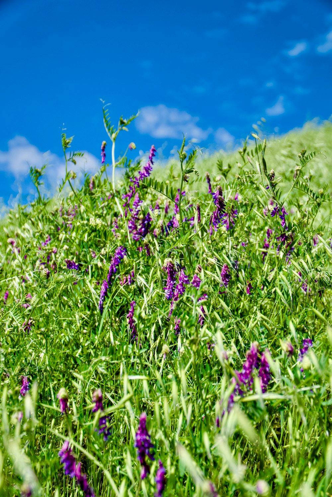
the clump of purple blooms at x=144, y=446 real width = 18 millimeters.
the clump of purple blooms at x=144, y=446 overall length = 63 millimeters.
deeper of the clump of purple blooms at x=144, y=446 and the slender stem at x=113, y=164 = The slender stem.
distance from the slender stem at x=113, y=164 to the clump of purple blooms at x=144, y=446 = 560 millimeters.
